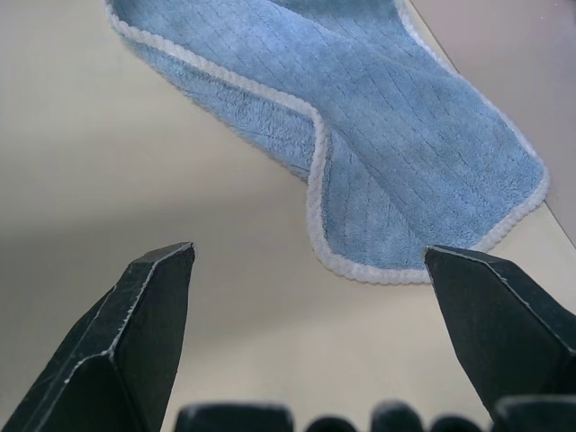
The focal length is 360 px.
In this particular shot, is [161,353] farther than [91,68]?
No

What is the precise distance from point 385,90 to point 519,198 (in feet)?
0.37

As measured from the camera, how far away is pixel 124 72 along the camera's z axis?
8.40 inches

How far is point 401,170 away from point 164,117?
14.6 centimetres

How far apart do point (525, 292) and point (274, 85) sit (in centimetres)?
19.3

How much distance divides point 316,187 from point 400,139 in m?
0.08

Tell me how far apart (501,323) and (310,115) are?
16.6 centimetres

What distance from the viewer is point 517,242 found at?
0.22 metres

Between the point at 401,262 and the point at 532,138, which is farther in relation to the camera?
the point at 532,138

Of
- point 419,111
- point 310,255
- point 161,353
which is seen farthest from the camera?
point 419,111

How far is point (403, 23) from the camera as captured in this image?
0.938 feet

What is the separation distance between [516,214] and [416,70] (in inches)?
4.80

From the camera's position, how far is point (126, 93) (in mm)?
208

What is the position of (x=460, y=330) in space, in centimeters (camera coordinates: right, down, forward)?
(4.2, 2.8, 8.5)

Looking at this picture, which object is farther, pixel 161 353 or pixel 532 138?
pixel 532 138

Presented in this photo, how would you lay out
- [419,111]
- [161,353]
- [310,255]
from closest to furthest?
1. [161,353]
2. [310,255]
3. [419,111]

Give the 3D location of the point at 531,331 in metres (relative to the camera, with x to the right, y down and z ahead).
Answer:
(0.044, 0.021, 0.062)

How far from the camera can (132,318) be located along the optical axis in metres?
0.06

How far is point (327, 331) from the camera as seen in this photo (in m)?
0.17

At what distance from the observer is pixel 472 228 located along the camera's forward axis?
21.4 cm

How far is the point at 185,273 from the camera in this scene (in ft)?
0.30

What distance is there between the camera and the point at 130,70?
21.5cm

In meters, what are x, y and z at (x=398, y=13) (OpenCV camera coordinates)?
(0.094, -0.166, 0.289)
